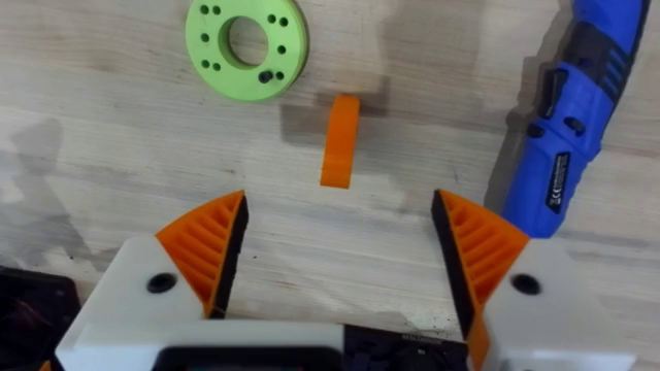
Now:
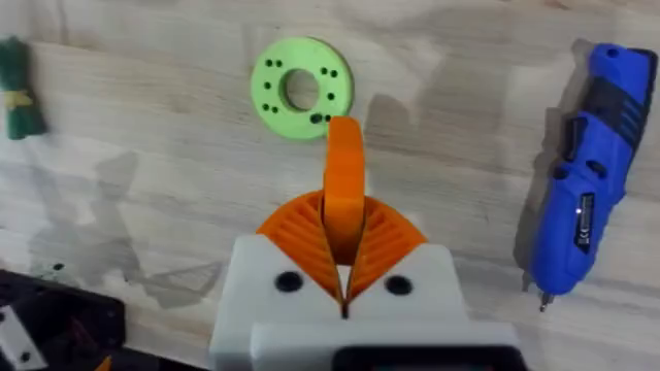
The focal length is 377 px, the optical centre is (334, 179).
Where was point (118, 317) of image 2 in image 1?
[69, 295]
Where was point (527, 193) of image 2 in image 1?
[499, 150]
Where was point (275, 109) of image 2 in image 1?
[217, 66]
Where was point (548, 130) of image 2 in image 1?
[524, 82]
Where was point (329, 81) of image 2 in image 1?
[278, 31]
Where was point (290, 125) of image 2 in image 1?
[236, 84]
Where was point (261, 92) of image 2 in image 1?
[198, 45]
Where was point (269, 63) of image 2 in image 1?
[205, 10]
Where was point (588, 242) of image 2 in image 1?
[559, 202]
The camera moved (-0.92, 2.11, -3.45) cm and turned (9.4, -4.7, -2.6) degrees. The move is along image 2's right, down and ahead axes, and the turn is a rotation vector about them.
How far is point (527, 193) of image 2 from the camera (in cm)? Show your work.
In image 1: (499, 150)
Lens distortion: small
Corrected for the turn = (499, 150) rotated by (-9.4, 4.7, 2.6) degrees = (538, 221)
Disparity in y = 221 - 193 = 28 px
Pixels from centre = 221 - 179 = 42 px
Depth = (focal length * move down - pixels from centre * move ahead) / disparity = (377 * 2.11 - 42 * (-3.45)) / 28 = (795.47 - (-144.9)) / 28 = 940.37 / 28 = 33.6 cm
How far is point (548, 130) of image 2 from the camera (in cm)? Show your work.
In image 1: (524, 82)
Lens distortion: small
Corrected for the turn = (524, 82) rotated by (-9.4, 4.7, 2.6) degrees = (562, 152)
Disparity in y = 152 - 130 = 22 px
Pixels from centre = 152 - 179 = -27 px
Depth = (focal length * move down - pixels from centre * move ahead) / disparity = (377 * 2.11 - (-27) * (-3.45)) / 22 = (795.47 - 93.15) / 22 = 702.32 / 22 = 31.9 cm
